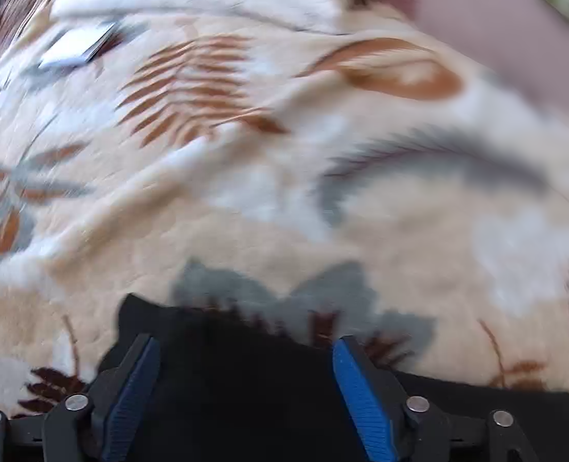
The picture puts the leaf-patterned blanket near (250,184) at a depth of 20 centimeters.
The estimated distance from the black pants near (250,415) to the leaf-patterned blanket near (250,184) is 14 centimeters.
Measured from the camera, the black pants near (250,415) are 13 centimeters away.
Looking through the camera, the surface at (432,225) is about 20 centimeters away.
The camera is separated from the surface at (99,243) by 17 centimeters.
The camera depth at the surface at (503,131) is 24 centimeters.
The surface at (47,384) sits 14 centimeters from the camera.
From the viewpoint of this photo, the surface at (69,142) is 21 centimeters away.
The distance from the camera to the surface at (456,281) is 18 centimeters.
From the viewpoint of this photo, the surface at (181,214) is 19 centimeters away.
